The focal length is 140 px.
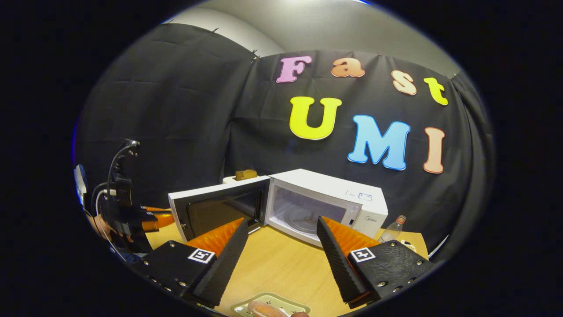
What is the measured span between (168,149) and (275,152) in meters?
0.896

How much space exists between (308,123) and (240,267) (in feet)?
3.014

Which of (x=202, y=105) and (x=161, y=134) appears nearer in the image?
(x=161, y=134)

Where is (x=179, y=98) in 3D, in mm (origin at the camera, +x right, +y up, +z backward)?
(-842, 587, -835)

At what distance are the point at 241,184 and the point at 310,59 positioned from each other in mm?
1212

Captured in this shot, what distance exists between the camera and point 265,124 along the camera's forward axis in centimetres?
102.2

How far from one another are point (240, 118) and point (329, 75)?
81.7 cm

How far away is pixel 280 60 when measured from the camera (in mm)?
1029

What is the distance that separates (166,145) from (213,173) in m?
0.506

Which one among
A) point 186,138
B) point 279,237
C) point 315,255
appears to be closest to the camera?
point 315,255

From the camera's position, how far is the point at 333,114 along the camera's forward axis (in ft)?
2.652

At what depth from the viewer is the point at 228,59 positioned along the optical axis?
1.017 metres

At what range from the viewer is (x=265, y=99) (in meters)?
1.047

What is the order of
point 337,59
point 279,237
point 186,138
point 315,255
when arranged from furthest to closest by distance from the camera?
point 186,138 > point 337,59 > point 279,237 > point 315,255

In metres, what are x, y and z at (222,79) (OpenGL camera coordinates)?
(-0.557, 0.879, -1.045)

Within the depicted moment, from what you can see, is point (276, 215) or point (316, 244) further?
point (276, 215)

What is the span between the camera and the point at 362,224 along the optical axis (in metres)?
0.304

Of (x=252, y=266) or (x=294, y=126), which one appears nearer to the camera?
(x=252, y=266)

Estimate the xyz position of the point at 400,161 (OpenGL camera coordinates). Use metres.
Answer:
(0.682, 0.000, -0.605)

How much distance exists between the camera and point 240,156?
109.0 cm

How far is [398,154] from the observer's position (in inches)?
24.20

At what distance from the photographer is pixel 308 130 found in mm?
883

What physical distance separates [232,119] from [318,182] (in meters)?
1.009
